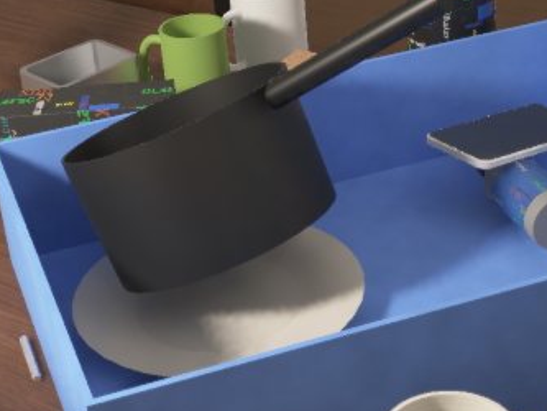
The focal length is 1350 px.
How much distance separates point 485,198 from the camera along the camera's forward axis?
124.7 centimetres

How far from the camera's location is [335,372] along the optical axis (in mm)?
884

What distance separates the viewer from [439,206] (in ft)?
4.070

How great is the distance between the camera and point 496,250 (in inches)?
45.91

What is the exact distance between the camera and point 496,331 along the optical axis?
0.916 m

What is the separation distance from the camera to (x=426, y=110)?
1294 mm

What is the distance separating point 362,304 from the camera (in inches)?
43.73

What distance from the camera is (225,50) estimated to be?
4.557ft
